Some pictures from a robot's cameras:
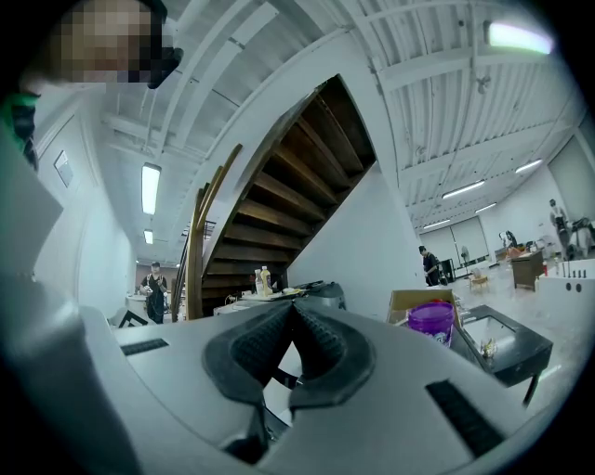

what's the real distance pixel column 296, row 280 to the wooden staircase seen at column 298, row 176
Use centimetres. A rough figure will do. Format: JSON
{"result_cm": 148}
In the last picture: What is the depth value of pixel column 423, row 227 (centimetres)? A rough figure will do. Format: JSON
{"result_cm": 435}
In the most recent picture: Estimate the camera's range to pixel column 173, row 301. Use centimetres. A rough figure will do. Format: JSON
{"result_cm": 210}
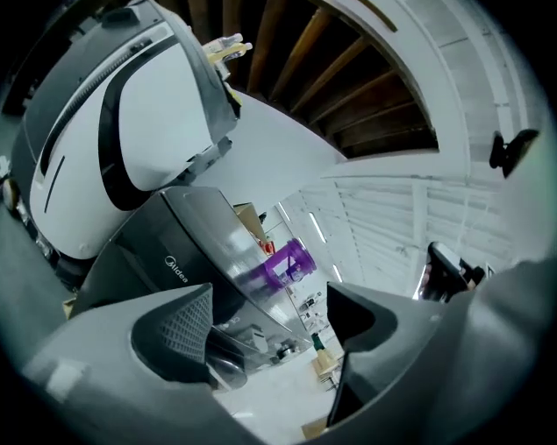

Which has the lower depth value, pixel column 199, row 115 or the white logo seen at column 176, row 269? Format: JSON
{"result": "white logo seen at column 176, row 269"}
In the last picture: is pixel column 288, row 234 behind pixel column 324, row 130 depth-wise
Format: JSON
{"result": true}
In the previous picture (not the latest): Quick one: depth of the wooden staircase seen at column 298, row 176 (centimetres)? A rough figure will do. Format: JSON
{"result_cm": 125}
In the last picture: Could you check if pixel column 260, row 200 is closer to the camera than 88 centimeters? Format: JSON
{"result": false}
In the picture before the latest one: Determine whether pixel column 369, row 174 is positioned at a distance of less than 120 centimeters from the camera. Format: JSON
{"result": false}
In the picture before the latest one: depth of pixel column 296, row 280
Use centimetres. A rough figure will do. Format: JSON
{"result_cm": 206}
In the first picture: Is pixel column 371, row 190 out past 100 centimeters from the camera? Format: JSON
{"result": true}
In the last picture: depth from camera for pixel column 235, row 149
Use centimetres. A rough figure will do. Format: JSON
{"result_cm": 132}
